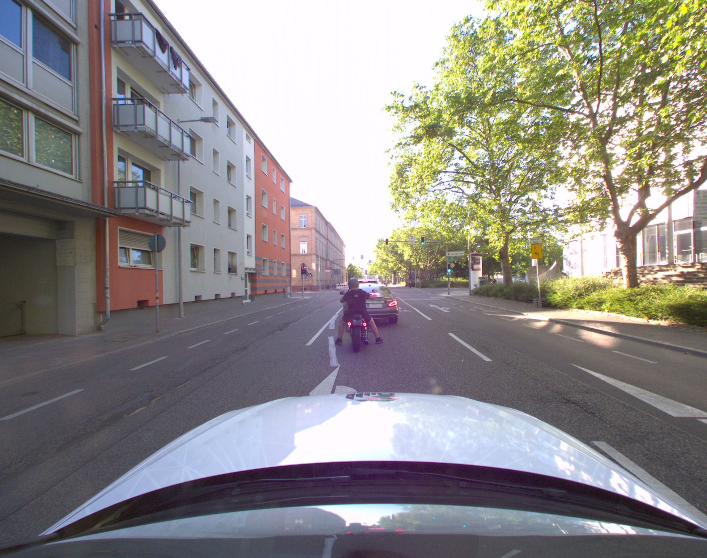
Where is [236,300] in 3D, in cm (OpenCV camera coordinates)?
(-747, 135, 1969)

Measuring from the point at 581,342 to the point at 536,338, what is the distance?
3.08 ft

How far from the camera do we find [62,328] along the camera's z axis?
927 centimetres

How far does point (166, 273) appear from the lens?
12900 millimetres

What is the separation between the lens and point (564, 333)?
8180 millimetres

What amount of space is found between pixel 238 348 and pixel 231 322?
5.57 m

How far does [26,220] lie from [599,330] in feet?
54.0

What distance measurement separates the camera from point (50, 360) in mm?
6707

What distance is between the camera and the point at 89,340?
880cm

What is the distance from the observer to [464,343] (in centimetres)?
695

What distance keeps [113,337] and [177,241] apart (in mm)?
5535

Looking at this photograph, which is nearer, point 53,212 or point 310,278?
point 53,212

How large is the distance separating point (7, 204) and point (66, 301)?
2.98 m

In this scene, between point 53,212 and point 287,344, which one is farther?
point 53,212

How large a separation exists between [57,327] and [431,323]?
38.5 feet

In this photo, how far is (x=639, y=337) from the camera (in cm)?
727

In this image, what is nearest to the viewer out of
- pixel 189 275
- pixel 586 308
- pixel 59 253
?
pixel 59 253

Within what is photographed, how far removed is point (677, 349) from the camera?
6.28m

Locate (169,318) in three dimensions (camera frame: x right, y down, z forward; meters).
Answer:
(-7.87, 1.67, 13.26)

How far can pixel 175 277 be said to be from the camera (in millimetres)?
13407

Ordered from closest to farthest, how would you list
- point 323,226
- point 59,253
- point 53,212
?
1. point 53,212
2. point 59,253
3. point 323,226

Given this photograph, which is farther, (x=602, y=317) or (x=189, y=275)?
(x=189, y=275)

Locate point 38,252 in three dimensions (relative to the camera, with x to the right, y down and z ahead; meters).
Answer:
(-9.50, -0.79, 9.51)
